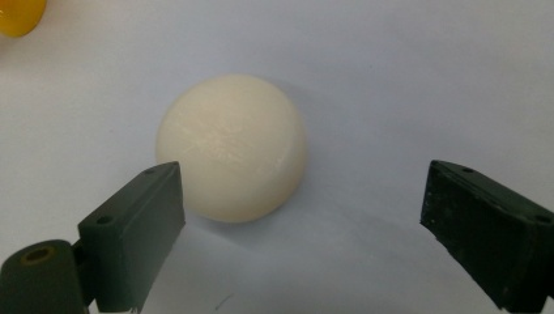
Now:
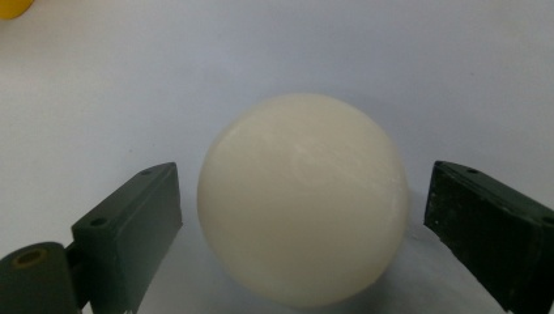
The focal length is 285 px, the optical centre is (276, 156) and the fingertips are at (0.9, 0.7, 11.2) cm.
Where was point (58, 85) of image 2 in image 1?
[54, 86]
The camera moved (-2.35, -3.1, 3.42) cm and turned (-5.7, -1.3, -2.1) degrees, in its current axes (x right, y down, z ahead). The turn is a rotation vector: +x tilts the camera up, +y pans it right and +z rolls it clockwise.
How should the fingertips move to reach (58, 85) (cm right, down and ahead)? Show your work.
In image 1: (54, 86)
Lens distortion: small
With the camera's turn undone = (54, 86) rotated by (5.7, 1.3, 2.1) degrees = (61, 48)
Shift in y = 48 - 85 = -37 px
Pixels from centre = 48 - 156 = -108 px
Depth = (focal length * move down - pixels from centre * move ahead) / shift = (285 * (-3.1) - (-108) * 3.42) / (-37) = (-883.5 - (-369.36)) / (-37) = -514.14 / (-37) = 13.9 cm
Right of the camera: about -10.8 cm
Down from the camera: about -3.5 cm
From the fingertips = (right, down, depth) - fingertips = (-10.8, -3.5, 13.9) - (0.9, 0.7, 11.2) = (-11.7, -4.2, 2.7) cm
Would closing now pinch that exact spot? no
